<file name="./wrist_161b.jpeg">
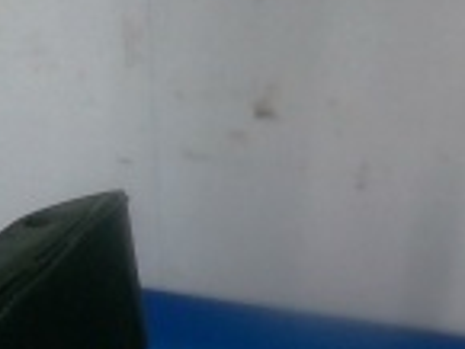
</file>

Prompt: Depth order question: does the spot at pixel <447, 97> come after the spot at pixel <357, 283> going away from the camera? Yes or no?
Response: No.

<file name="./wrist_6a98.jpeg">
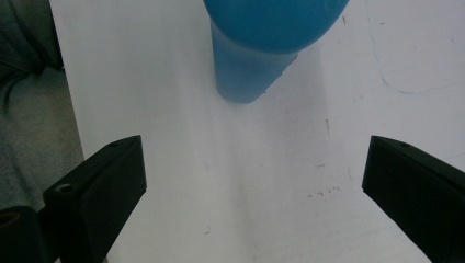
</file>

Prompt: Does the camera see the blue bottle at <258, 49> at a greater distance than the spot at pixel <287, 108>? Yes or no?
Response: No.

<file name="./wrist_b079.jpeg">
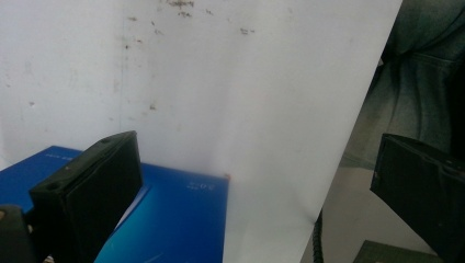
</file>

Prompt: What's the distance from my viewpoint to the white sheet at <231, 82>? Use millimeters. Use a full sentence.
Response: The z-distance from the camera to the white sheet at <231, 82> is 289 mm.

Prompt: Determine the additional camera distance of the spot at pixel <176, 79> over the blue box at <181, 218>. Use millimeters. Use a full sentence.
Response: The distance from the camera to the spot at pixel <176, 79> minus the distance to the blue box at <181, 218> comes out to 45 mm.

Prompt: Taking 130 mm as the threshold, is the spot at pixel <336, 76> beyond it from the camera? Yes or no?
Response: Yes.

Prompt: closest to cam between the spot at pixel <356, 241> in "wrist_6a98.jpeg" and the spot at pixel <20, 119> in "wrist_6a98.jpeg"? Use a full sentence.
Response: Out of the spot at pixel <356, 241> in "wrist_6a98.jpeg" and the spot at pixel <20, 119> in "wrist_6a98.jpeg", closest to the camera is the spot at pixel <356, 241> in "wrist_6a98.jpeg".

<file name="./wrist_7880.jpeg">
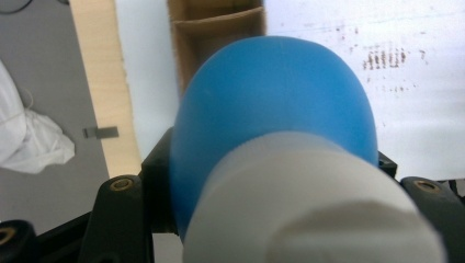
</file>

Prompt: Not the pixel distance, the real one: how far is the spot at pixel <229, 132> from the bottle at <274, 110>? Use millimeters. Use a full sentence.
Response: The Euclidean distance from the spot at pixel <229, 132> to the bottle at <274, 110> measures 16 mm.

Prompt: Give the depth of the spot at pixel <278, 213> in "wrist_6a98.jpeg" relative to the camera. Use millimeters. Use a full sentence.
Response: The spot at pixel <278, 213> in "wrist_6a98.jpeg" lies at roughly 236 mm from the camera.

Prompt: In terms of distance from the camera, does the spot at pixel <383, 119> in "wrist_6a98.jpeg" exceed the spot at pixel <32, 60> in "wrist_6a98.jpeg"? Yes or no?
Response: No.

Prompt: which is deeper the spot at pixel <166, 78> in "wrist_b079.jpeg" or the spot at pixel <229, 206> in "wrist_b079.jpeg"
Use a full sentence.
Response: In terms of distance to the camera, between the spot at pixel <166, 78> in "wrist_b079.jpeg" and the spot at pixel <229, 206> in "wrist_b079.jpeg" the larger belongs to the spot at pixel <229, 206> in "wrist_b079.jpeg".

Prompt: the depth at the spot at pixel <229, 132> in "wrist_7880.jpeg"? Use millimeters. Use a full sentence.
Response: The distance between the camera and the spot at pixel <229, 132> in "wrist_7880.jpeg" comes out to 78 mm.

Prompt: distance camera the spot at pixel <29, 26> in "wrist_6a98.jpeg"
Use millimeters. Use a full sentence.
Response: Looking through the camera, the spot at pixel <29, 26> in "wrist_6a98.jpeg" is about 370 mm away.

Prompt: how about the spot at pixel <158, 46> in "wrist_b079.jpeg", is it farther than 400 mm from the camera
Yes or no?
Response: No.

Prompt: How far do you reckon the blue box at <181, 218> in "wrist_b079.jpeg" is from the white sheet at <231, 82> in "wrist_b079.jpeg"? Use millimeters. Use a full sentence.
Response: Taking depth into account, the blue box at <181, 218> in "wrist_b079.jpeg" and the white sheet at <231, 82> in "wrist_b079.jpeg" are 163 mm apart.

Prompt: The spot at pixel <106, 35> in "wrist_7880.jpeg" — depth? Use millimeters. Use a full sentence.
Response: The spot at pixel <106, 35> in "wrist_7880.jpeg" appears at a camera distance of 424 mm.

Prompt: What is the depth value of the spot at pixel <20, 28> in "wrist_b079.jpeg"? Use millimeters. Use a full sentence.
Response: Relative to the camera, the spot at pixel <20, 28> in "wrist_b079.jpeg" sits at a depth of 273 mm.

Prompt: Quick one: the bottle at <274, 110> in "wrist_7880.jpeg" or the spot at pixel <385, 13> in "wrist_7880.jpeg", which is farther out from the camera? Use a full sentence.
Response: As for the spot at pixel <385, 13> in "wrist_7880.jpeg" and the bottle at <274, 110> in "wrist_7880.jpeg", the farther away is the spot at pixel <385, 13> in "wrist_7880.jpeg".

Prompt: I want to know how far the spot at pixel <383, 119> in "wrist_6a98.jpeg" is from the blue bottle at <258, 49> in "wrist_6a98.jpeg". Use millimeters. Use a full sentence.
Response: Measured in 3D, the distance from the spot at pixel <383, 119> in "wrist_6a98.jpeg" to the blue bottle at <258, 49> in "wrist_6a98.jpeg" is 216 mm.

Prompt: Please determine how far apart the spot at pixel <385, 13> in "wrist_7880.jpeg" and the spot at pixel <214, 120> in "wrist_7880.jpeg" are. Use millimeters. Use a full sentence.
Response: In the real scene, the spot at pixel <385, 13> in "wrist_7880.jpeg" and the spot at pixel <214, 120> in "wrist_7880.jpeg" are separated by 452 mm, point to point.

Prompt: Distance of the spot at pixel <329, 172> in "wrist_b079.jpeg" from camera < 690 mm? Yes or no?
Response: Yes.

